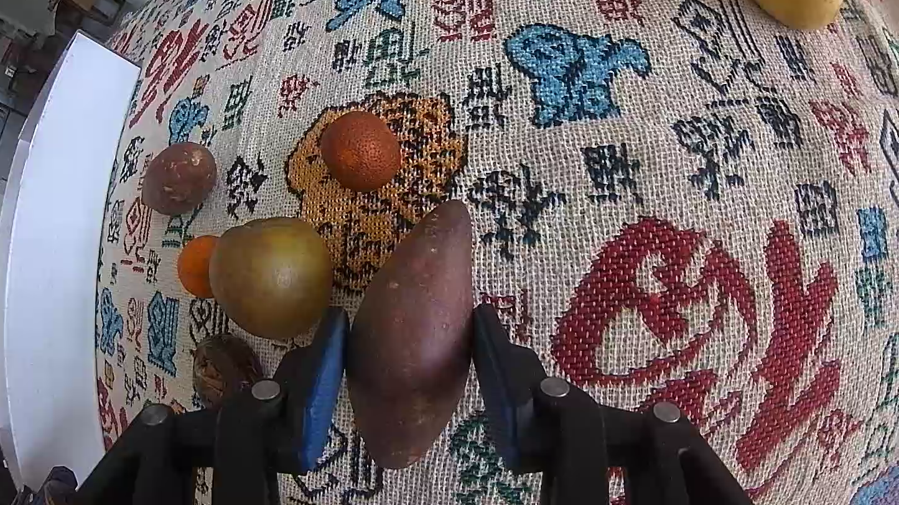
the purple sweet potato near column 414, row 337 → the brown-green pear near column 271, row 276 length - 5 cm
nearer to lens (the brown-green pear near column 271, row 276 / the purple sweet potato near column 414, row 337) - The purple sweet potato
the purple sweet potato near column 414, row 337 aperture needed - 4 cm
